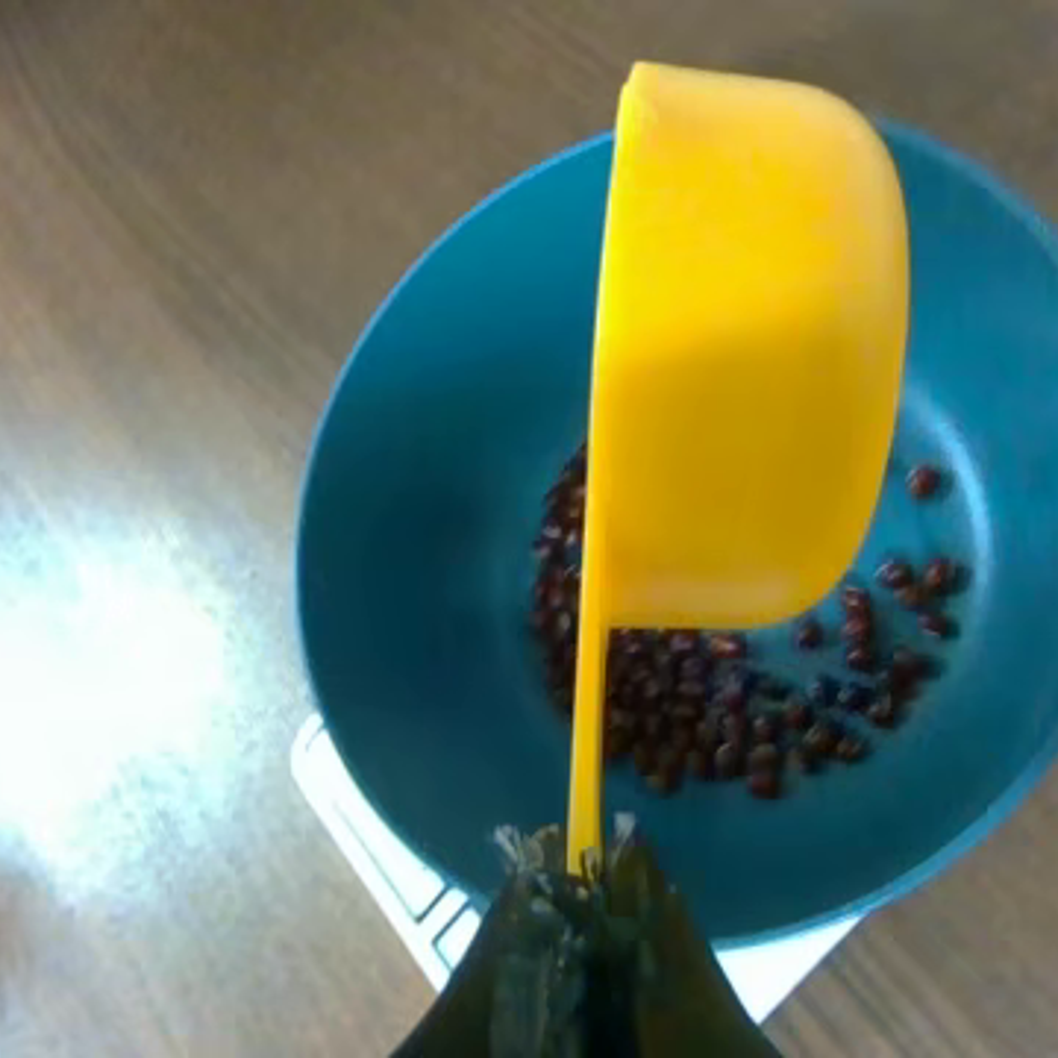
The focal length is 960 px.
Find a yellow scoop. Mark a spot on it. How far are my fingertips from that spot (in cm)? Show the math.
Where the fingertips would meet: at (600, 878), depth ≈ 9.5 cm
Yellow scoop: at (750, 283), depth ≈ 9.7 cm
Forward = object depth - fingertip depth = 9.7 - 9.5 = 0.2 cm
Right of the fingertips ≈ 1.5 cm
Down from the fingertips ≈ -6.0 cm
Distance = √(forward² + right² + down²) = √(0.2² + 1.5² + (-6.0)²) = 6.2 cm
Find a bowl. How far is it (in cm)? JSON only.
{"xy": [451, 430], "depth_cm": 24.5}
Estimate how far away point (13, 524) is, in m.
0.407
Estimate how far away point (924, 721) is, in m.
0.210
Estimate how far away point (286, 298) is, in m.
0.385
